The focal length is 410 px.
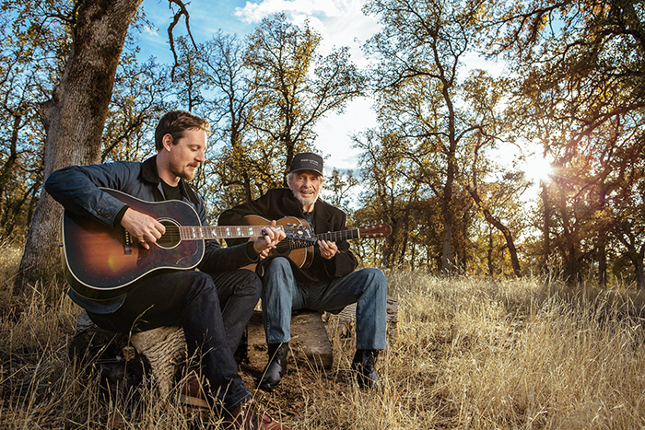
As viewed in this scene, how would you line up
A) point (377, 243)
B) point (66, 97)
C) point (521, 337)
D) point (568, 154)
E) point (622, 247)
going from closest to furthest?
point (521, 337), point (66, 97), point (568, 154), point (622, 247), point (377, 243)

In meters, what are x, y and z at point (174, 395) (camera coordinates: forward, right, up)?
(2.48, -0.89, -1.09)

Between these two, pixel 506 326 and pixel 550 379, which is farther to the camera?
pixel 506 326

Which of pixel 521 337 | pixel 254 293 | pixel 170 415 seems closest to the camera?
pixel 170 415

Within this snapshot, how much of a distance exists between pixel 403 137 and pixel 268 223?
622 inches

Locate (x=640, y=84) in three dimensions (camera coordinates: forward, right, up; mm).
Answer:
(7590, 5859, 2408)

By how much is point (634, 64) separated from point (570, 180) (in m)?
2.48

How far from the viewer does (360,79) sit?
18.4 m

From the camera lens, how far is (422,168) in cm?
1877

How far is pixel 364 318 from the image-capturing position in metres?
3.26

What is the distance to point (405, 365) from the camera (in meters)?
3.67

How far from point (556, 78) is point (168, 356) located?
29.3 ft

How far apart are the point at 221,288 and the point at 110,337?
79 centimetres

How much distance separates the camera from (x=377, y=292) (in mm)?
3322

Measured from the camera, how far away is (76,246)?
2381 millimetres

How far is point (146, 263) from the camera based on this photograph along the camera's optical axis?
8.17 ft

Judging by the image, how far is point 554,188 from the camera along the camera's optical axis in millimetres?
11242

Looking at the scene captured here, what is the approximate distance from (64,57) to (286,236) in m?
12.2

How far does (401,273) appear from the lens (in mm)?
10391

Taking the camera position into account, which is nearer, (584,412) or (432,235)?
(584,412)

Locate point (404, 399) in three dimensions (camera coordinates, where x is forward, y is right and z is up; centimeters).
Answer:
(299, 59, -134)

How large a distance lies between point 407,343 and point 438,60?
646 inches
